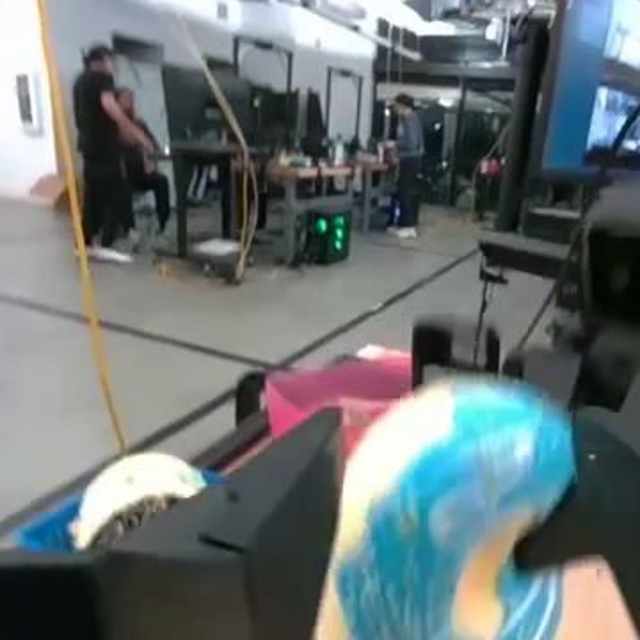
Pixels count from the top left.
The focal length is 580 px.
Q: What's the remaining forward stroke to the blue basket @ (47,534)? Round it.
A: 0.19 m
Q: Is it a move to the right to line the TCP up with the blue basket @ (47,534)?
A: no
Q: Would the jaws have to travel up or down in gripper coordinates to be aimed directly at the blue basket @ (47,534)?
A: down
